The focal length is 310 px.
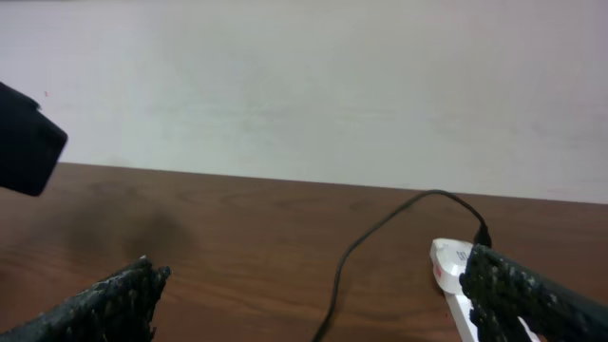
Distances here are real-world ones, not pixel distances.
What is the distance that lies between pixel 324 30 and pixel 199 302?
471mm

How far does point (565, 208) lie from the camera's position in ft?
1.840

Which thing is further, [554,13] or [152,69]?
[152,69]

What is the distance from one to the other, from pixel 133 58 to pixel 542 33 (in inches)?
29.42

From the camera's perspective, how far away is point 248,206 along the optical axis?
562 mm

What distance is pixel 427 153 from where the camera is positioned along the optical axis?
1.958ft

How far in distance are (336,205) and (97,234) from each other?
1.303 ft

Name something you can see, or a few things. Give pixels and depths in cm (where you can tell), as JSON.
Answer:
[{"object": "socket", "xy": [455, 271]}, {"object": "pale wall", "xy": [304, 86], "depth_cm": 58.6}]

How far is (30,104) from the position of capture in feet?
0.894

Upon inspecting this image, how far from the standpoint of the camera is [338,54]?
1.823ft

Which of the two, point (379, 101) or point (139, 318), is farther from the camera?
point (379, 101)

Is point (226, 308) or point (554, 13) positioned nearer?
point (226, 308)

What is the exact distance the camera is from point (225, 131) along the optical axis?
0.649 metres

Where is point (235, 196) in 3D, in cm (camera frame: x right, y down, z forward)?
(-12.9, 5.1, 60.2)

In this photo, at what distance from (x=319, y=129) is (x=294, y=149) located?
67mm

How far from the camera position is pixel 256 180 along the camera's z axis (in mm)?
663

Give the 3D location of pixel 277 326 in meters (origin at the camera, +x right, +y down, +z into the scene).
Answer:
(-0.025, 0.166, 0.325)

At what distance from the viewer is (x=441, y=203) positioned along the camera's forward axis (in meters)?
0.576
